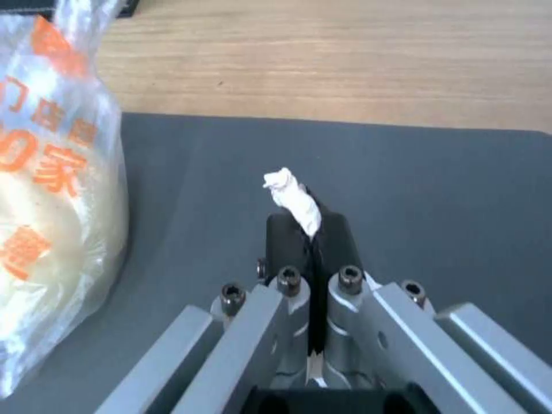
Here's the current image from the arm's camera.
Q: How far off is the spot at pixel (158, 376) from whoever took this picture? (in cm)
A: 6
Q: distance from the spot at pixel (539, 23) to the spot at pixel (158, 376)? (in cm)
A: 40
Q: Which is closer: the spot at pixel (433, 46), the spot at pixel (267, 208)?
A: spot at pixel (267, 208)
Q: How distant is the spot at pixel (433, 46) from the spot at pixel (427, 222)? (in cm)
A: 17
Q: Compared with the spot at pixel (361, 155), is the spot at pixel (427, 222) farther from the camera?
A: No.
